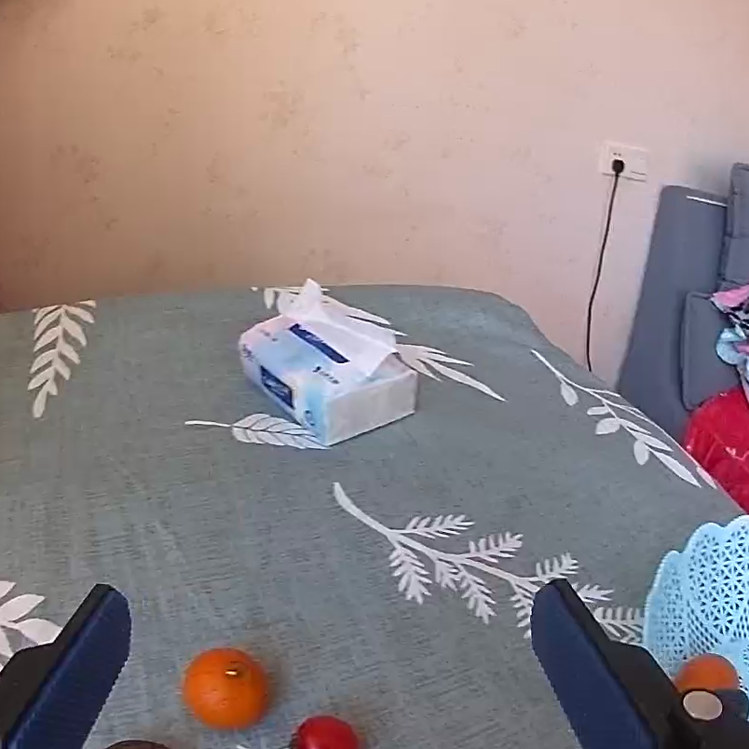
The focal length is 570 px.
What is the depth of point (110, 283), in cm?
112.4
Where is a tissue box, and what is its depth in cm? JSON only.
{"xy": [302, 374], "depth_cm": 42.6}
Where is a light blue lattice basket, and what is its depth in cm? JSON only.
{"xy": [716, 601], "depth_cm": 28.9}
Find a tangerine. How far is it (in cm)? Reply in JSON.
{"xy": [224, 689], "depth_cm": 23.2}
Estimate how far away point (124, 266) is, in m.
1.11
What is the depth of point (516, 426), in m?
0.47
